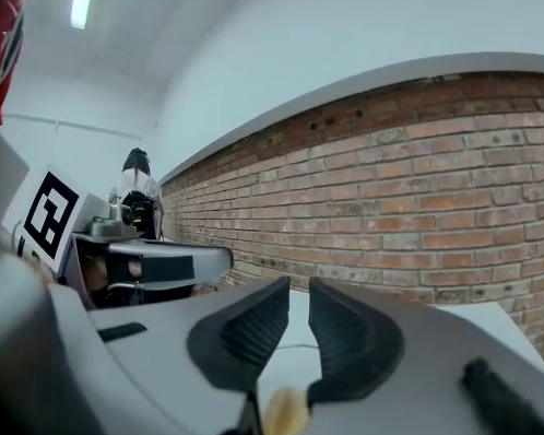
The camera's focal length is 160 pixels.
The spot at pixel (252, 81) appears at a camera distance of 66.8cm.
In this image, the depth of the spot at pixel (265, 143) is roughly 81.3cm.
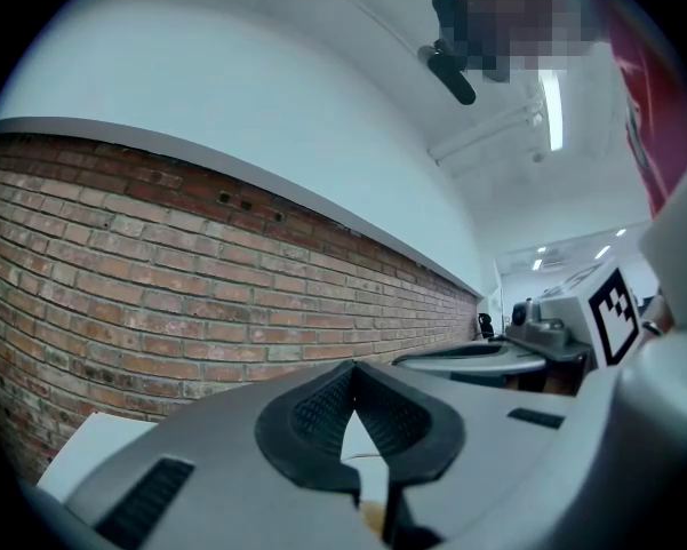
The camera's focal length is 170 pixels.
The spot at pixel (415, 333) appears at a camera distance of 106.6cm.
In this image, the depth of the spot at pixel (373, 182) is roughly 79.1cm.
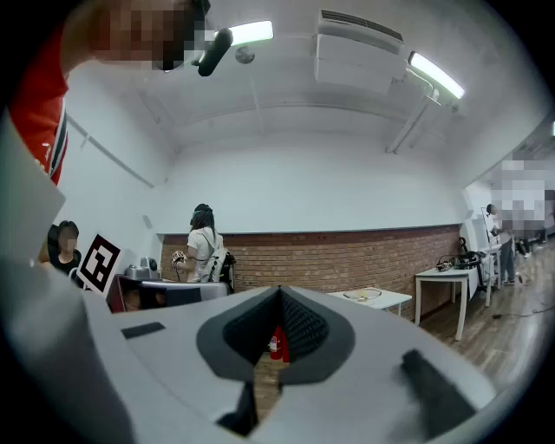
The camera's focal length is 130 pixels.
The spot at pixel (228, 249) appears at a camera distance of 162.4cm.
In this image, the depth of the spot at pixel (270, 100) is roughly 149.5cm.
